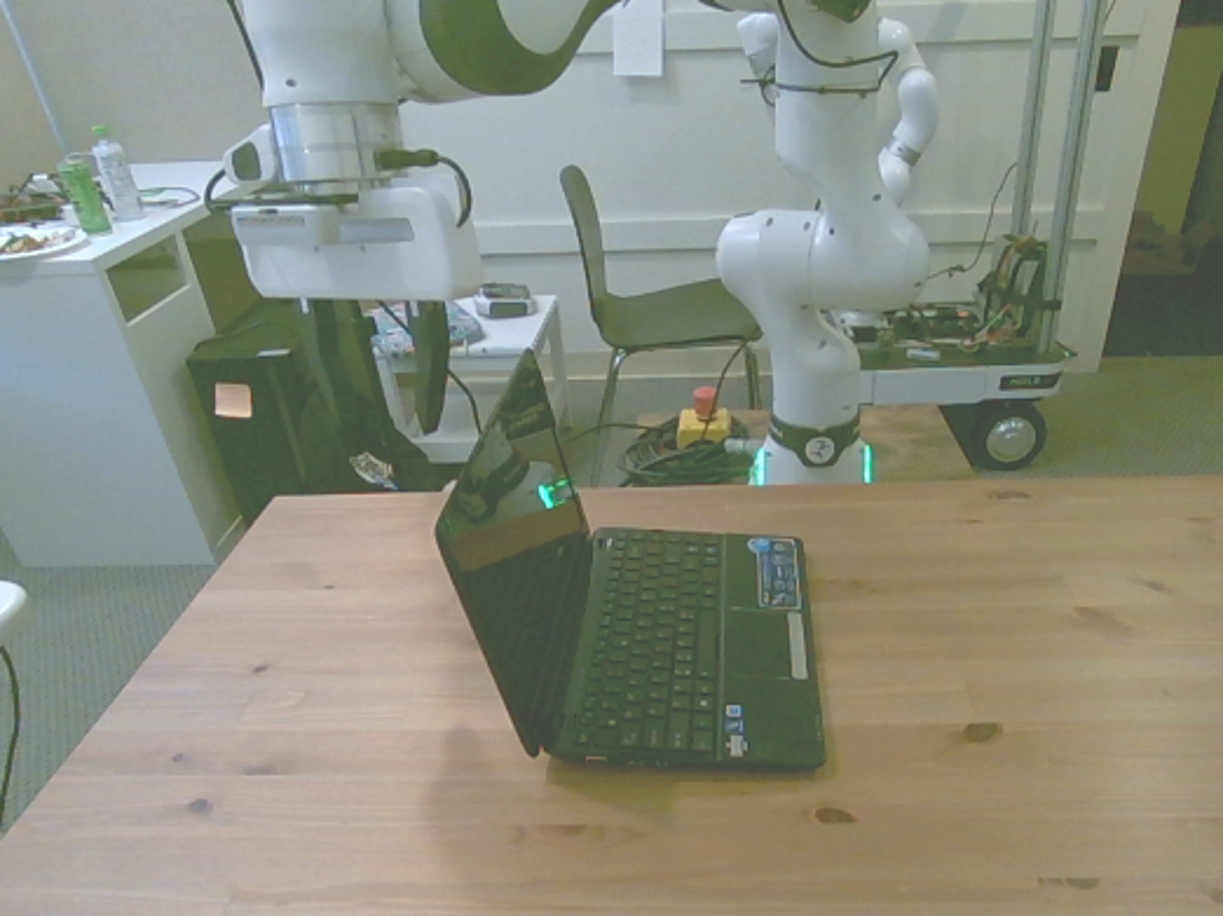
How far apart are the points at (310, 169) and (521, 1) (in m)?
0.175
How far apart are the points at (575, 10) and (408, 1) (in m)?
0.106
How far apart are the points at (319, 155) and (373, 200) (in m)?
0.041
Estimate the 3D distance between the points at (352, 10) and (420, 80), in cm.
6.5
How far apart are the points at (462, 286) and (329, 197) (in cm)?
10.7
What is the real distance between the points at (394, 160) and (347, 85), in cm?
5.0
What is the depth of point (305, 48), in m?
0.576
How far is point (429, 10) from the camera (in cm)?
56.9
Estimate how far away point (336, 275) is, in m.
0.658
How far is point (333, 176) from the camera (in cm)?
60.5
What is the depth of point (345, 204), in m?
0.623
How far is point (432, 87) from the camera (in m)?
0.640
